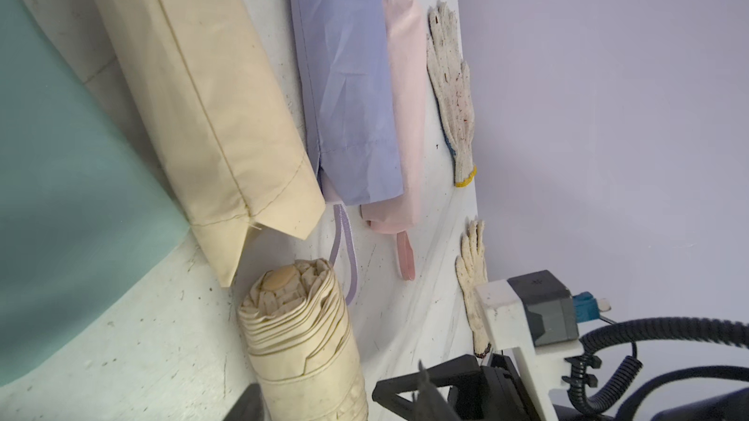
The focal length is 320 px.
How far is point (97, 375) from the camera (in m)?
0.12
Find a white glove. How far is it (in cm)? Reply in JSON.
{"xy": [449, 70], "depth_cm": 42.1}
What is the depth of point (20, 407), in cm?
10.8
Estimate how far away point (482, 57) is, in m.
0.53
